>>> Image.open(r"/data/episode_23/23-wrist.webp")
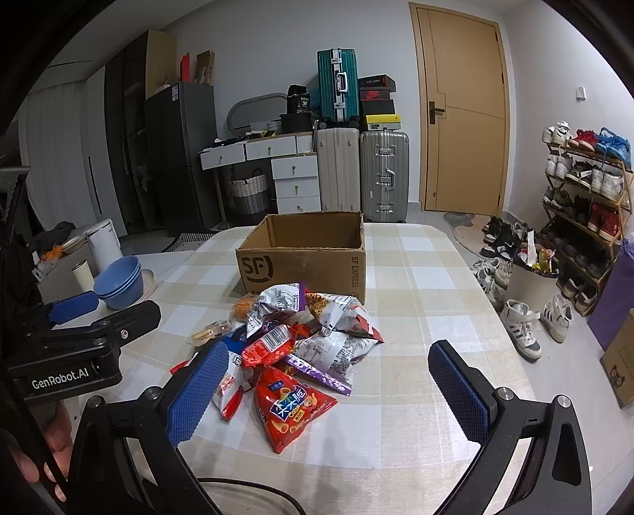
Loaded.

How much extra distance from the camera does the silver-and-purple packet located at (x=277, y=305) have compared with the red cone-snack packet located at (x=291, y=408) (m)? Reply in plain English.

How much farther the silver-and-purple packet located at (x=277, y=305) is than the red cone-snack packet located at (x=291, y=408) from the camera: 0.06 metres.

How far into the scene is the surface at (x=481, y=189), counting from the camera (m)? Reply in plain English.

The surface at (x=481, y=189) is at a depth of 2.08 metres.

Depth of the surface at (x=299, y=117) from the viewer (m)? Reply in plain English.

In camera coordinates, the surface at (x=299, y=117) has a depth of 1.55 metres.

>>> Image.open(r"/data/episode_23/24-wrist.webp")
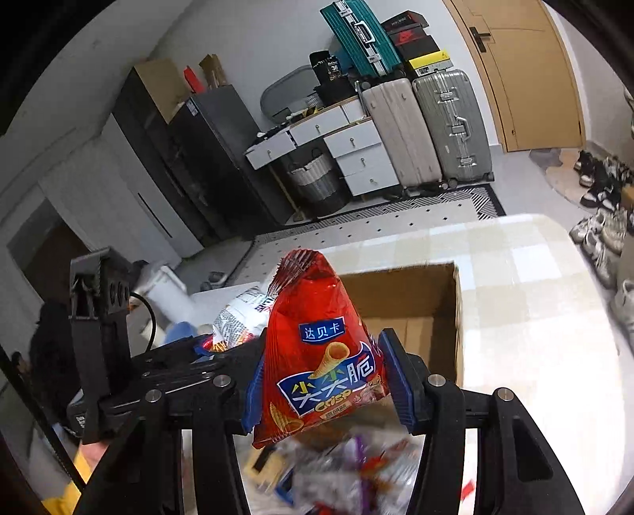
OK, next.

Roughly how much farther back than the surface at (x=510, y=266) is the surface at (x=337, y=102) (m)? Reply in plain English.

The front-to-back separation from the surface at (x=510, y=266) back to the surface at (x=337, y=102) is 0.99 metres.

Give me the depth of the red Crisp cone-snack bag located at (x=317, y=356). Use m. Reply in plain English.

The red Crisp cone-snack bag located at (x=317, y=356) lies at roughly 0.09 metres from the camera.

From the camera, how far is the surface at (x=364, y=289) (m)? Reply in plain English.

The distance from the camera to the surface at (x=364, y=289) is 0.33 metres.

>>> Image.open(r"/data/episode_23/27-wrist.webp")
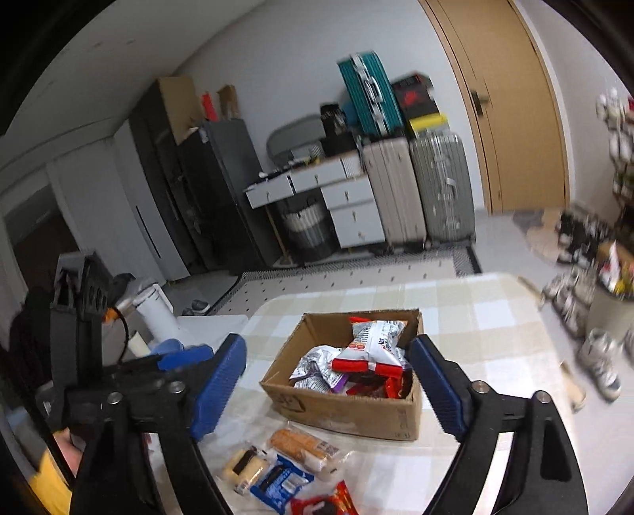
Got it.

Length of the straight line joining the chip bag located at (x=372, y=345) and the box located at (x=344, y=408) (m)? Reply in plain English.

The actual distance between the chip bag located at (x=372, y=345) and the box located at (x=344, y=408) is close to 0.08 metres.

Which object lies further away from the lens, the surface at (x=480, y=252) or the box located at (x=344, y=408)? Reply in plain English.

Measured from the camera, the farther of the surface at (x=480, y=252) and the box located at (x=344, y=408) is the surface at (x=480, y=252).

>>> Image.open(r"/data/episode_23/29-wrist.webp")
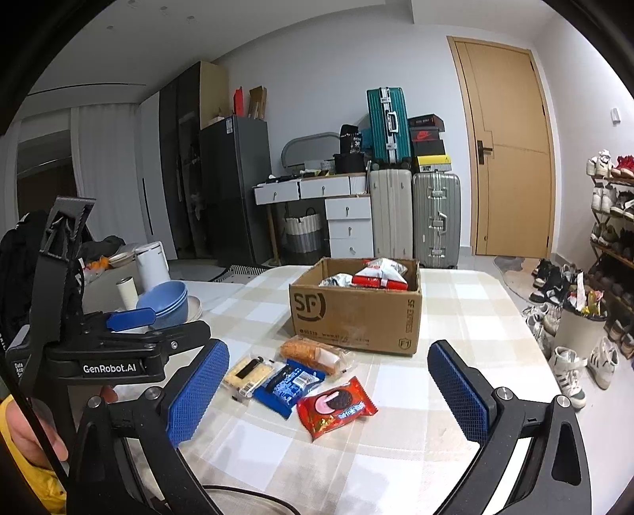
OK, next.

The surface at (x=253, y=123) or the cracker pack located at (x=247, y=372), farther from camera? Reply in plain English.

Of the two, the surface at (x=253, y=123) and the cracker pack located at (x=247, y=372), the farther is the surface at (x=253, y=123).

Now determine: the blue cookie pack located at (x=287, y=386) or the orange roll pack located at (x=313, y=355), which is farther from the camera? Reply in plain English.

Between the blue cookie pack located at (x=287, y=386) and the orange roll pack located at (x=313, y=355), the greater distance from the camera belongs to the orange roll pack.

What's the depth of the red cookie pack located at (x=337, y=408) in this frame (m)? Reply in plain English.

The red cookie pack located at (x=337, y=408) appears at a camera distance of 0.24 metres.

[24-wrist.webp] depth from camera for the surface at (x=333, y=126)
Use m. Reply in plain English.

The depth at the surface at (x=333, y=126) is 1.39 metres.

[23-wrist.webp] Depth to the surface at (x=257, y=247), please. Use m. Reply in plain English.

The surface at (x=257, y=247) has a depth from the camera of 0.44 metres.

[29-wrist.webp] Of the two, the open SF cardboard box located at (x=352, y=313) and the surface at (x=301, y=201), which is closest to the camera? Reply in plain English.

In the depth comparison of the open SF cardboard box located at (x=352, y=313) and the surface at (x=301, y=201), the closer one is the open SF cardboard box located at (x=352, y=313).

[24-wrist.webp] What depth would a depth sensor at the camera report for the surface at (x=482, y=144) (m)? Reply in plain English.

In camera coordinates, the surface at (x=482, y=144) has a depth of 1.12 metres.

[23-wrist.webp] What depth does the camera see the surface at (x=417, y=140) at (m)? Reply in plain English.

The distance between the lens and the surface at (x=417, y=140) is 1.94 metres.

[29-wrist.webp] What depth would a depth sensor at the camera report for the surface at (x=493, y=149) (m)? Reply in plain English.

The distance between the lens and the surface at (x=493, y=149) is 1.68 metres.

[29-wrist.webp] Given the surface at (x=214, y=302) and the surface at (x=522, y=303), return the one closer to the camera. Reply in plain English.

Of the surface at (x=214, y=302) and the surface at (x=522, y=303), the shallower in depth is the surface at (x=214, y=302).

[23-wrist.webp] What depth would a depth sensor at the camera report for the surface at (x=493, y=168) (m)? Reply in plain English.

The depth at the surface at (x=493, y=168) is 1.95 metres.

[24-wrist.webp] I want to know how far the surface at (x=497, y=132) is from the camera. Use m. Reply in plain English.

Seen from the camera, the surface at (x=497, y=132) lies at a depth of 1.38 metres.

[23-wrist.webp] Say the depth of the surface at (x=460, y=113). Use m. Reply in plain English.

Seen from the camera, the surface at (x=460, y=113) lies at a depth of 1.72 metres.

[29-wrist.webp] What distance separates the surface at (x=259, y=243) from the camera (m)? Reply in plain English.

The z-distance from the camera to the surface at (x=259, y=243) is 2.29 metres.

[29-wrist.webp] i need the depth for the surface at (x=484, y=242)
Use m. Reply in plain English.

The range from the camera to the surface at (x=484, y=242) is 2.03 metres.

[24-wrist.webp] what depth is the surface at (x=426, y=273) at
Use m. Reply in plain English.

The surface at (x=426, y=273) lies at roughly 0.27 metres from the camera.

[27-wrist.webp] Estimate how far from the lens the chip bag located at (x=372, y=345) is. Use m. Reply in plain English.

The estimated depth of the chip bag located at (x=372, y=345) from the camera is 0.29 metres.

